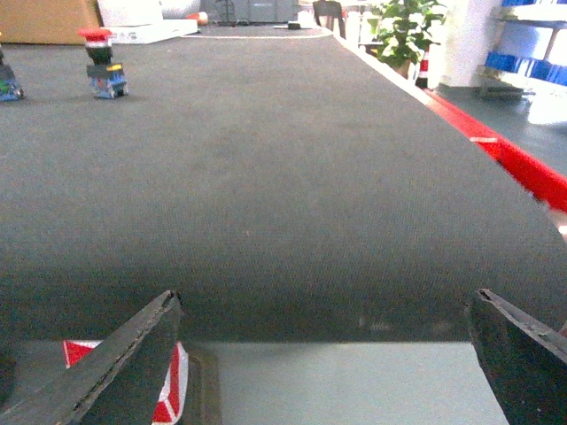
By how much, and which way, is the red strip at pixel (514, 158) off to the side of the gripper? A rough figure will do. right by 8 inches
Would the hand remain short of the red strip at pixel (514, 158) following a 20 inches forward move along its axis? no
